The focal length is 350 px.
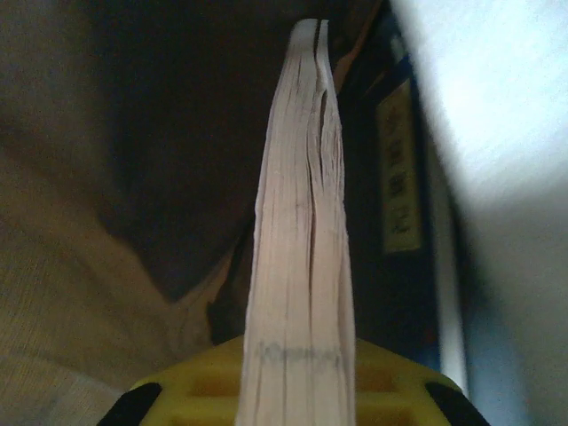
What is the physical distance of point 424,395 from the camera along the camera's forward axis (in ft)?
0.193

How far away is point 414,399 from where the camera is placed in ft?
0.188

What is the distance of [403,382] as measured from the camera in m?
0.062

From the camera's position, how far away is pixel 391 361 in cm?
7.0

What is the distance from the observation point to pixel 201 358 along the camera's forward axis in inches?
2.88

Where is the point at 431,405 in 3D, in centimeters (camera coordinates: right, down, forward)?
(2.4, 3.1, 5.6)

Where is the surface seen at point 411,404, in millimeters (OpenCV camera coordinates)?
(21, 30, 56)

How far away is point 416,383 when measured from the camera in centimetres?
6.2

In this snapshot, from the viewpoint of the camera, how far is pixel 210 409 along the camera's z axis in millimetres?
57

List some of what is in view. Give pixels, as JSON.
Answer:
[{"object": "book", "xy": [302, 223]}, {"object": "yellow label", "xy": [399, 169]}]

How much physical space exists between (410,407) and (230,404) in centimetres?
2.9

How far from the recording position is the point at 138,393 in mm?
61
